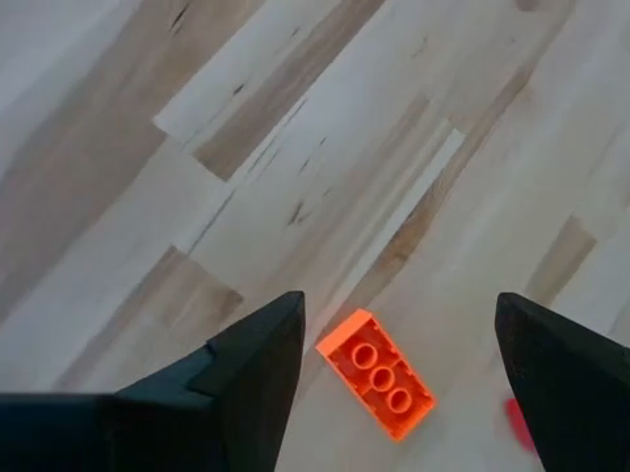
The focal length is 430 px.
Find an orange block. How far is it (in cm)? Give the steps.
Pixel: (358, 349)
Edges: (340, 326), (418, 421)
Apparent size = √((418 − 340)² + (421 − 326)²) = 123 px
Real size ≈ 6.7 cm
Distance = focal length × real size ÷ apparent size = 430 × 6.7 ÷ 123 = 23.4 cm
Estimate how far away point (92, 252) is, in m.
0.193
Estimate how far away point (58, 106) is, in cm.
18.8
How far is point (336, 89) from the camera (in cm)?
23.2
